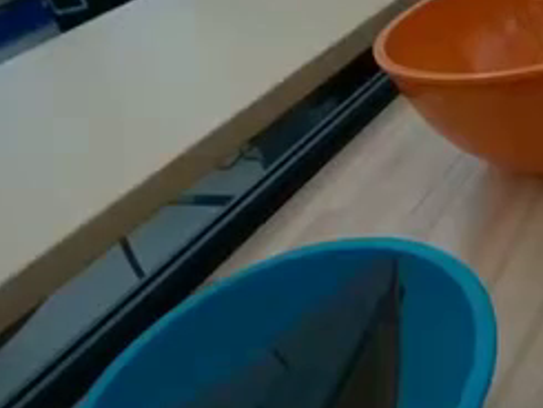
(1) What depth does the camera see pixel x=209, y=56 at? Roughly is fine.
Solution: It's 79 centimetres away.
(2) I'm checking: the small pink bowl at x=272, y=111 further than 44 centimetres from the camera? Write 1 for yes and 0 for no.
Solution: I can't find the small pink bowl in this picture.
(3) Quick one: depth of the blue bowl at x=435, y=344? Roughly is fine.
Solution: That's 27 centimetres.
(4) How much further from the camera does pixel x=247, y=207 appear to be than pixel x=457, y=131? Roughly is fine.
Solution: Looks like 11 centimetres.
